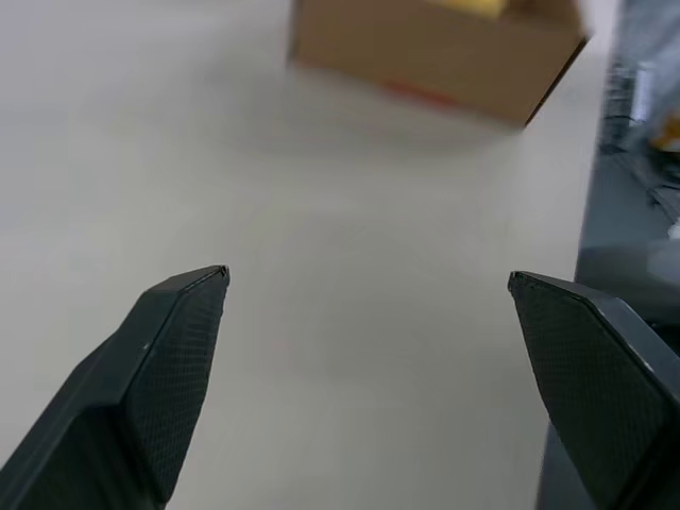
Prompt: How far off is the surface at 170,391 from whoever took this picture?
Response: 6.8 cm

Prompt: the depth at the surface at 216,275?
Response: 9.4 cm

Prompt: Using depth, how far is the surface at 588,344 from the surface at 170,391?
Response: 7.0 cm

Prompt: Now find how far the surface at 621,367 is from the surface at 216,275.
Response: 7.8 cm

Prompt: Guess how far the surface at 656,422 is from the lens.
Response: 5.8 cm

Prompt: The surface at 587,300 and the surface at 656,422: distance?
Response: 2.2 cm

